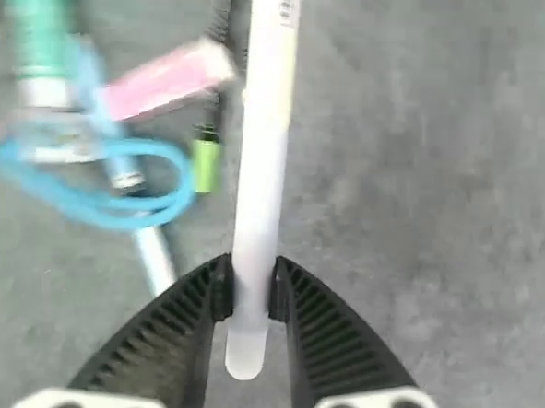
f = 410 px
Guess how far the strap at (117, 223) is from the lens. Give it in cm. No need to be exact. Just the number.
21
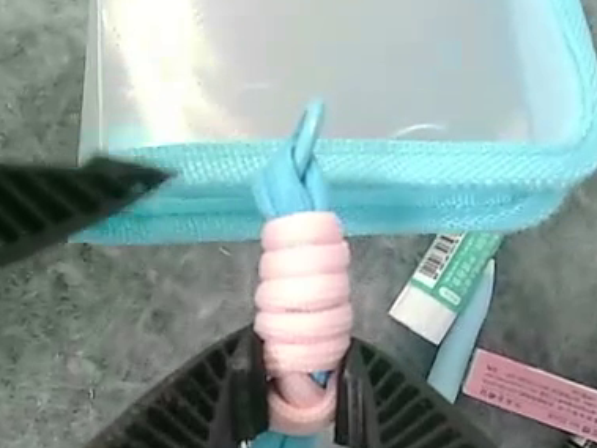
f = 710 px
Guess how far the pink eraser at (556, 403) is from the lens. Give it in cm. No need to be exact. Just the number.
23
